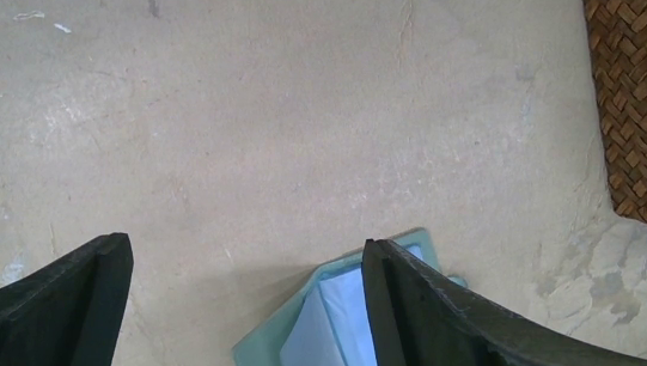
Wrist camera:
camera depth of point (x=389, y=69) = 31.6 centimetres
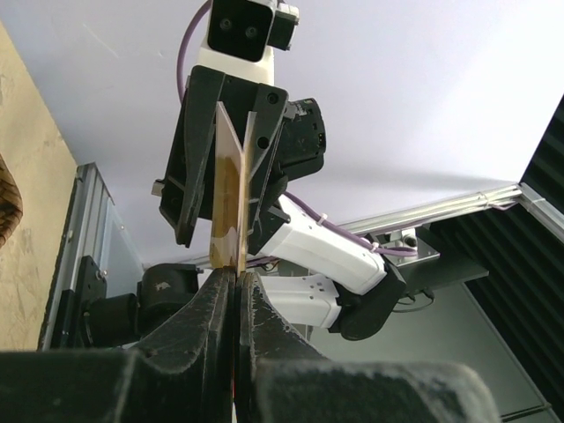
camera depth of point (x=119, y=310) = 45.4 centimetres
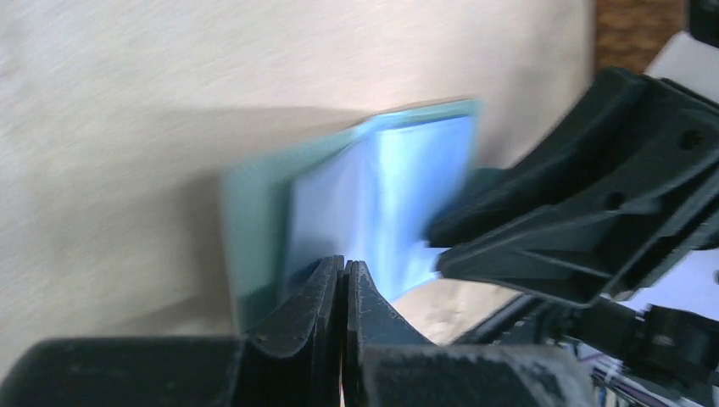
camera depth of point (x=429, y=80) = 17.9 centimetres
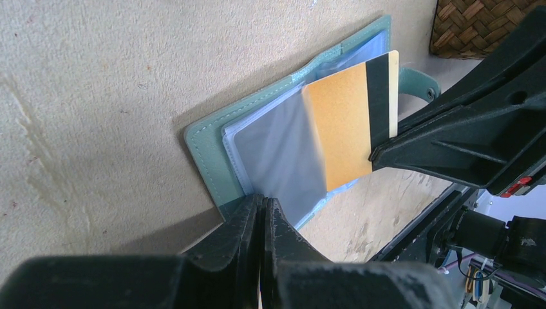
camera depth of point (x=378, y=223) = 28.3 centimetres
